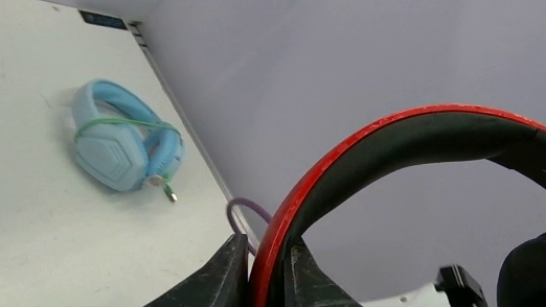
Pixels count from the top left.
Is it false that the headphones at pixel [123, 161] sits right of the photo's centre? yes
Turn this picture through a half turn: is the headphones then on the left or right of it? right
